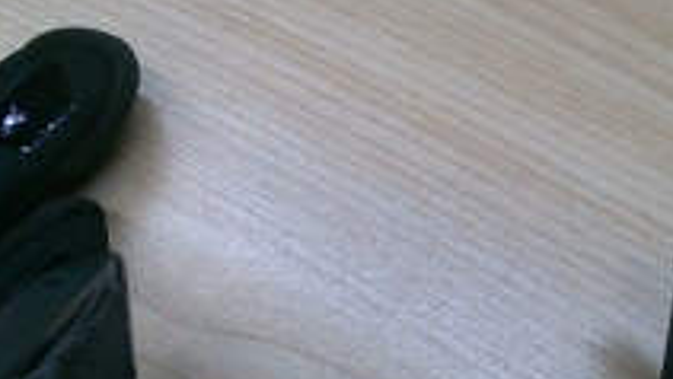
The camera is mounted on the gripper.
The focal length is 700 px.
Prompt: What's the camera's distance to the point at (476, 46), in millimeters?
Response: It's 141 millimeters away.

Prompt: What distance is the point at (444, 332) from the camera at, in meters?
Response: Approximately 0.108 meters.

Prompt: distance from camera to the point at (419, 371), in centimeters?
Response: That's 10.4 centimeters.

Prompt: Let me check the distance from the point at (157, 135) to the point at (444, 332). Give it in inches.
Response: My estimate is 2.5 inches.

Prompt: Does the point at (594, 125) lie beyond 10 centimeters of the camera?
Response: yes

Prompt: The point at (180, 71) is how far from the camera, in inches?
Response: Close to 5.4 inches.

